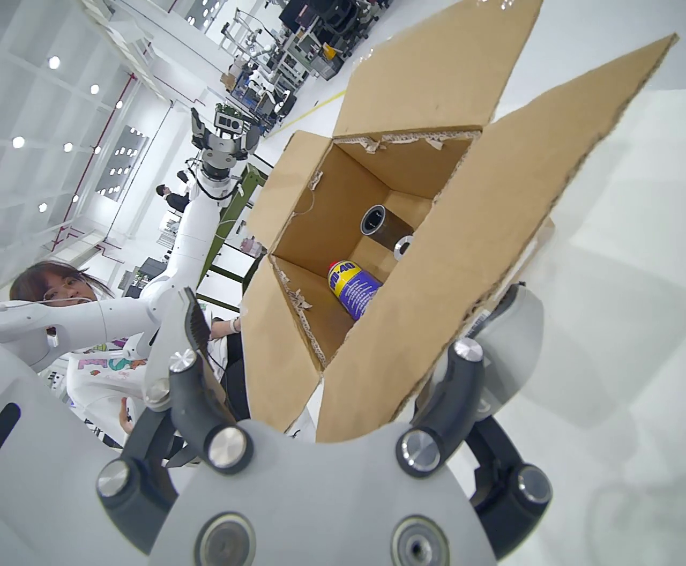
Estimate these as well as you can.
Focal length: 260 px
[INFO] depth at the spot at (379, 165): 15.8 in.
[INFO] viewer distance to the spot at (267, 315): 14.0 in.
[INFO] the spot at (421, 190) observed depth: 15.5 in.
